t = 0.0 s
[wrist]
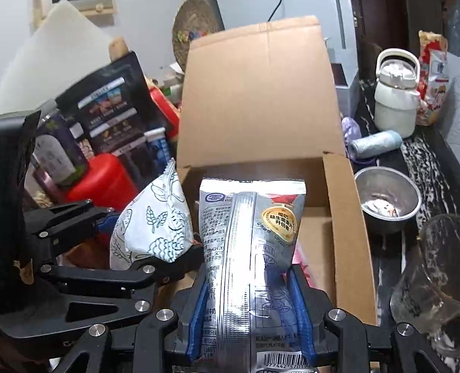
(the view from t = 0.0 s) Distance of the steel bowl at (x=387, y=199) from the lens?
around 285 millimeters

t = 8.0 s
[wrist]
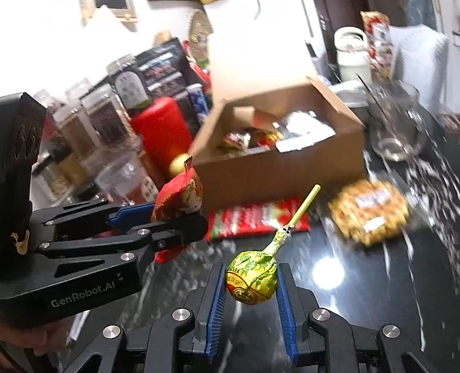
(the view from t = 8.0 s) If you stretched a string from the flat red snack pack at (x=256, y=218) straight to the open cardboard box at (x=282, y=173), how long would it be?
around 67 millimeters

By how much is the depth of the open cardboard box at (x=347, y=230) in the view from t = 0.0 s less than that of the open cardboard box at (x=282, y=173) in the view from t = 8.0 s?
116 millimeters

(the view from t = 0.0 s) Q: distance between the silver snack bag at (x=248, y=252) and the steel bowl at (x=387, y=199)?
around 289 millimeters

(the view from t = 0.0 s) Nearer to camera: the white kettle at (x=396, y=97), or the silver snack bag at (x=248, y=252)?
the silver snack bag

